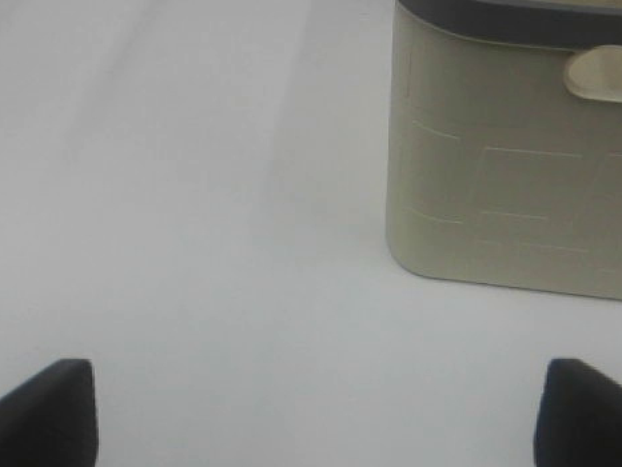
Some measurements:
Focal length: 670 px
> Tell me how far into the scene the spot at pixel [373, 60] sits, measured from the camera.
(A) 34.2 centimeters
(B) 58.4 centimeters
B
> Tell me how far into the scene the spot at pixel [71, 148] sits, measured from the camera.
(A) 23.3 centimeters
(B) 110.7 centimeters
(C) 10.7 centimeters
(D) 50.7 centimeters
D
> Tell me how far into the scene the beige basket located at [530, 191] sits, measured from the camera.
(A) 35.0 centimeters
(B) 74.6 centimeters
A
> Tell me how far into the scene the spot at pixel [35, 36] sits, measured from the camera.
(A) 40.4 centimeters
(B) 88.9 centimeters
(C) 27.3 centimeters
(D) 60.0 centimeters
D
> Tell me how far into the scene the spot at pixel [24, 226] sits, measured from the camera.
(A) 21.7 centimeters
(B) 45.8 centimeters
B
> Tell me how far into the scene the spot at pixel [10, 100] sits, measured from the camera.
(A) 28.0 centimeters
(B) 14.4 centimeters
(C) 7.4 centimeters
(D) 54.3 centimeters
D
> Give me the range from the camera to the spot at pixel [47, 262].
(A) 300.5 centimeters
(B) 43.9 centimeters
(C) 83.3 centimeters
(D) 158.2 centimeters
B
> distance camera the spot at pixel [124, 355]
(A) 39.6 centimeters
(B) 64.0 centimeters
A
